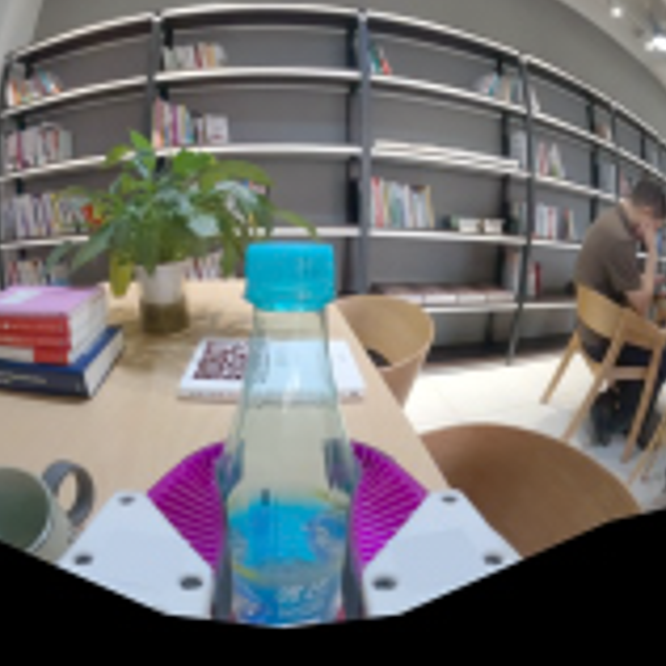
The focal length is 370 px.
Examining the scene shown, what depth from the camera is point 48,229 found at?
1.589 metres

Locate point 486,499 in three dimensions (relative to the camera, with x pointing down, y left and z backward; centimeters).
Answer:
(24.4, -22.8, -45.9)

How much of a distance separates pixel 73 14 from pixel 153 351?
8.592ft

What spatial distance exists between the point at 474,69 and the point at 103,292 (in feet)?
8.419

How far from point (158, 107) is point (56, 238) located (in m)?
0.914

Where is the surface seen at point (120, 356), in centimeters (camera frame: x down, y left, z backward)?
(4.6, 34.5, -53.2)

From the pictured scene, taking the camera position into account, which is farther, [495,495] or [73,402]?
[495,495]

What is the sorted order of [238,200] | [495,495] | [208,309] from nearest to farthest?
[495,495] → [238,200] → [208,309]

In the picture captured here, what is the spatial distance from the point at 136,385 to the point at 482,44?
250.2cm

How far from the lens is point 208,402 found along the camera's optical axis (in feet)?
1.451

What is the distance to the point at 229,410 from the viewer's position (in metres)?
0.431

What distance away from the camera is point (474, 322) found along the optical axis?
248.9cm

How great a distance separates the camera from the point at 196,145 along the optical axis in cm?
161.8

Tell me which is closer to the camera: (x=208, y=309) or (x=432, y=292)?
(x=208, y=309)

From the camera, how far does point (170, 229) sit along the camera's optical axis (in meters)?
0.507

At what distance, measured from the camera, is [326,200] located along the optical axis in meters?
2.024

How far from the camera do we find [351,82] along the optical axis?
1.706m

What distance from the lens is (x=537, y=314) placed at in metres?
2.614

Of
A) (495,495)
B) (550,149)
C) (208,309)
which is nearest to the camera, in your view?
(495,495)

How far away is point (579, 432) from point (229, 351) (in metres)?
1.791

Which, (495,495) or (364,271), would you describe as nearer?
(495,495)

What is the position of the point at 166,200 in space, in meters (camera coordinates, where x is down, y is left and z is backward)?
(-0.192, 0.240, -0.473)

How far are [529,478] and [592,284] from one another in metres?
1.283
